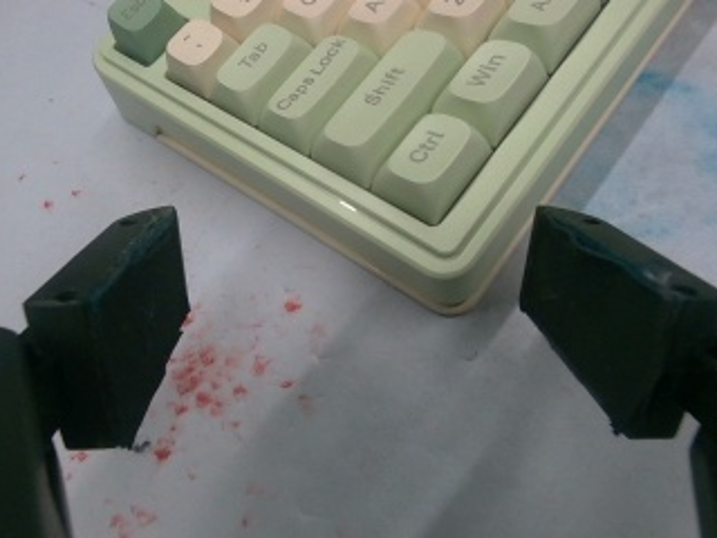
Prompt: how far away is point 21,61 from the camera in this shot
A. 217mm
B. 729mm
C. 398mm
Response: A

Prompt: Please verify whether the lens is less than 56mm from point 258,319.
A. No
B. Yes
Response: A

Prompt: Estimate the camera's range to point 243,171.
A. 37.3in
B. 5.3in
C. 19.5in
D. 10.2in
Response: B

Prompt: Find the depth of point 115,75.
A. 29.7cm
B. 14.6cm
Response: B

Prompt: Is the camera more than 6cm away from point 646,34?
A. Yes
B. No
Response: A

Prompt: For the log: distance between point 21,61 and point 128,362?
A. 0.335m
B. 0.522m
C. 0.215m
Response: C

